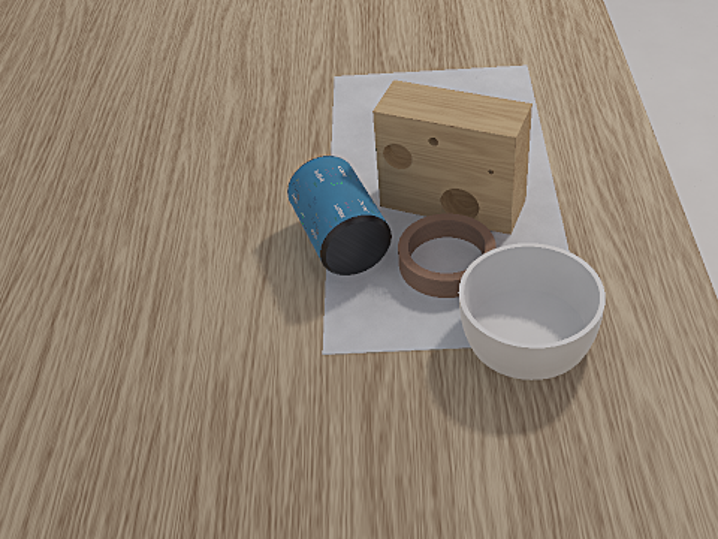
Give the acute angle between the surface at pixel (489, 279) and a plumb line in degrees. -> 9
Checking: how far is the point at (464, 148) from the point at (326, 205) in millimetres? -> 144
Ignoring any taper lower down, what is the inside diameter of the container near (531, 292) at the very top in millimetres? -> 119
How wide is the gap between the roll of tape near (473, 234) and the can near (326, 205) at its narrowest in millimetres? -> 8
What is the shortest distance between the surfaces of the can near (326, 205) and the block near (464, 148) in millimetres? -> 20
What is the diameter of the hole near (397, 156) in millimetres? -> 32
